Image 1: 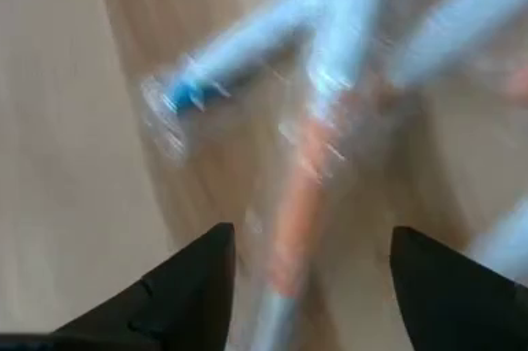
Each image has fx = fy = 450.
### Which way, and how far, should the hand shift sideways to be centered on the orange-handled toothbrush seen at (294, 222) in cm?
Left: 0.5 cm

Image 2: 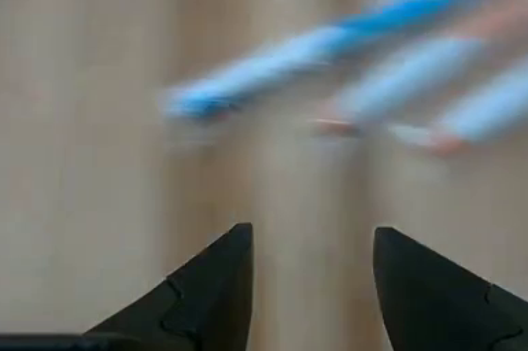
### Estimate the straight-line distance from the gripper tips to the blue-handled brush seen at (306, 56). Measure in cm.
9.5 cm

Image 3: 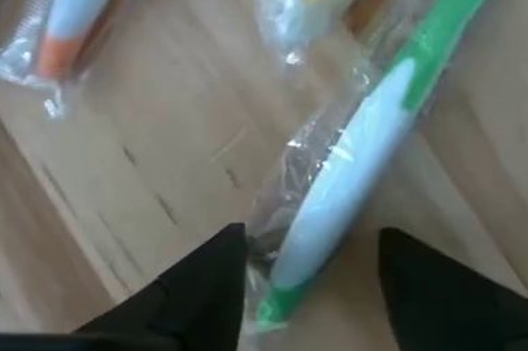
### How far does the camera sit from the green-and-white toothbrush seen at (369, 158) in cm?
10.2 cm

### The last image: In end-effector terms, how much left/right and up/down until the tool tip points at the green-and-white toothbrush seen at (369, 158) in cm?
Right: 1.1 cm / up: 2.4 cm

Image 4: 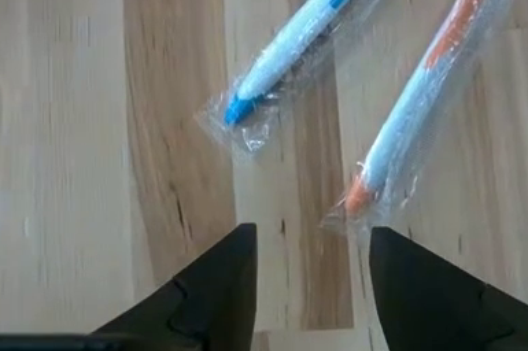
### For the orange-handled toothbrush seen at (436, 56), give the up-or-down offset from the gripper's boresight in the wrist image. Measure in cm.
Up: 4.0 cm

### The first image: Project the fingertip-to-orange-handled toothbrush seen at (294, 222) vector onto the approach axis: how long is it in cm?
2.4 cm

